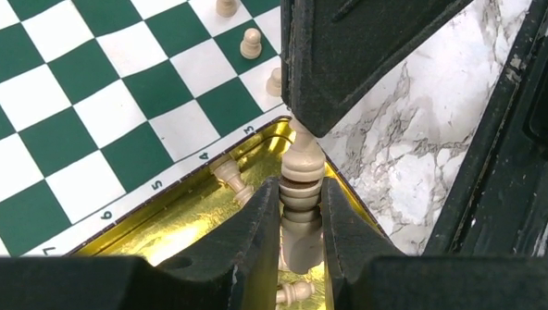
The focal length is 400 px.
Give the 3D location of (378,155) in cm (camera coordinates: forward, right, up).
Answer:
(31.1, 8.3, -0.1)

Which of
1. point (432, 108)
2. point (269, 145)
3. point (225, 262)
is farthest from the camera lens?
point (432, 108)

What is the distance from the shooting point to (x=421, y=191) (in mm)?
308

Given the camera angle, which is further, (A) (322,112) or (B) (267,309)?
(A) (322,112)

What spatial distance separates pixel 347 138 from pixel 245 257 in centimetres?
24.4

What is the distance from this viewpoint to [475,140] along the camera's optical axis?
325 mm

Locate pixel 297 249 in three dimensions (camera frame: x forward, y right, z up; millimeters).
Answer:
(147, 9, -34)

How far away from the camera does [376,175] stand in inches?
12.09

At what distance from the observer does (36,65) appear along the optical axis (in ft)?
0.975

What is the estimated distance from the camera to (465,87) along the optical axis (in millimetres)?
334

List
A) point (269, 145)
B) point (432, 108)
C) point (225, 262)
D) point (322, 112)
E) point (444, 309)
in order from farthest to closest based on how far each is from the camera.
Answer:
point (432, 108) > point (269, 145) > point (322, 112) > point (225, 262) > point (444, 309)

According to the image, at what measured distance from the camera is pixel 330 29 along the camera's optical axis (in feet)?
0.378

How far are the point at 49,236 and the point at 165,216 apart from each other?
0.230 ft

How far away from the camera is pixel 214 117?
0.991ft

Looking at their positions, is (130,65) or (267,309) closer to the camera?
(267,309)

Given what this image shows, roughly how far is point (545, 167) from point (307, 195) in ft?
0.966

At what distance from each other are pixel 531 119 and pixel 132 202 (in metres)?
0.329

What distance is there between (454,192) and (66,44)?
0.315 m

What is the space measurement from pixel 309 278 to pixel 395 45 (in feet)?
0.634

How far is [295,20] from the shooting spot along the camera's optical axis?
0.115 meters

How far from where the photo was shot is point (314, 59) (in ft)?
0.387

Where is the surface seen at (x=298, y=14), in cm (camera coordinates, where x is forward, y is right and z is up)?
(11.3, 0.7, 4.0)
